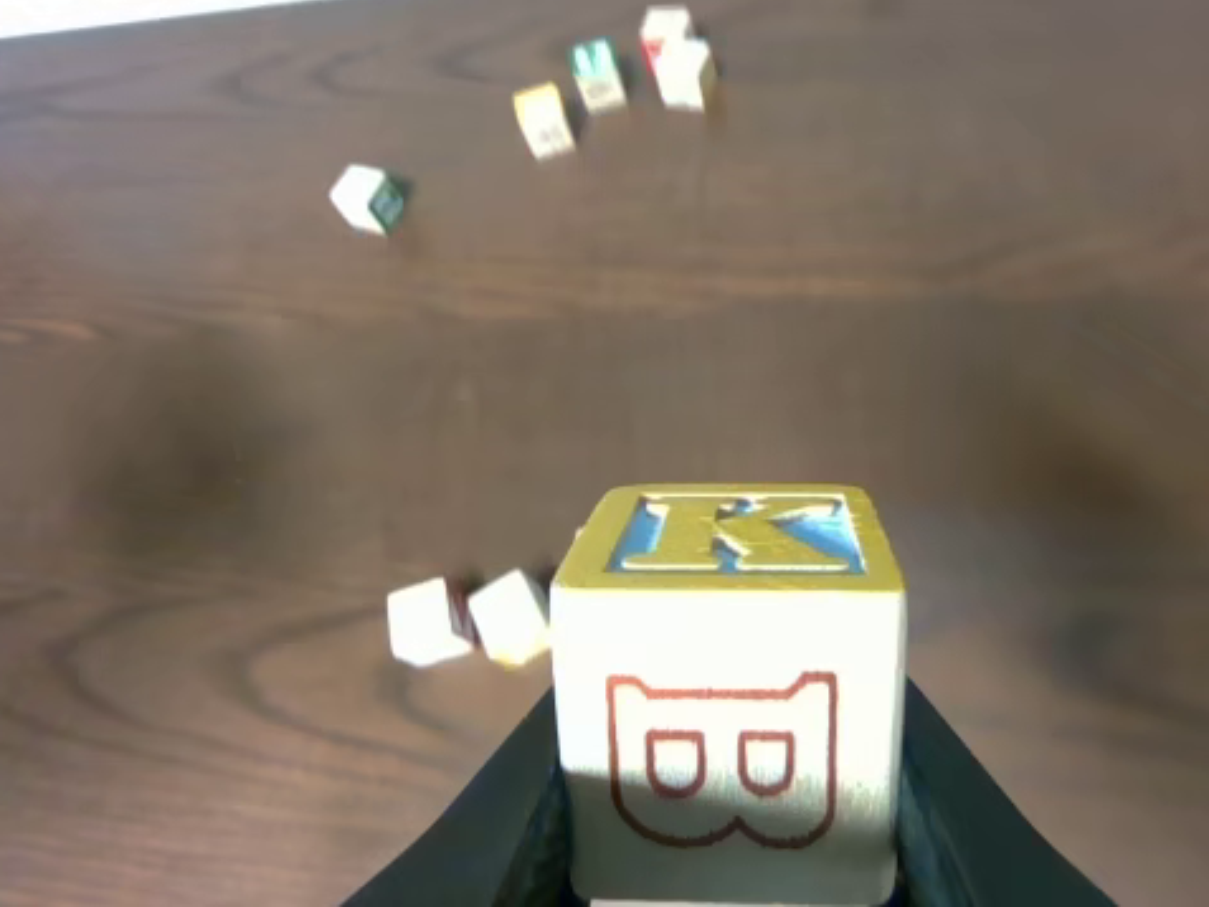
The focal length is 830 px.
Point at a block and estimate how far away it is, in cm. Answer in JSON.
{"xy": [731, 601], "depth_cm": 7.2}
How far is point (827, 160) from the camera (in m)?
0.52
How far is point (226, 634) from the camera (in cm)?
45.0
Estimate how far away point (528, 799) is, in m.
0.07
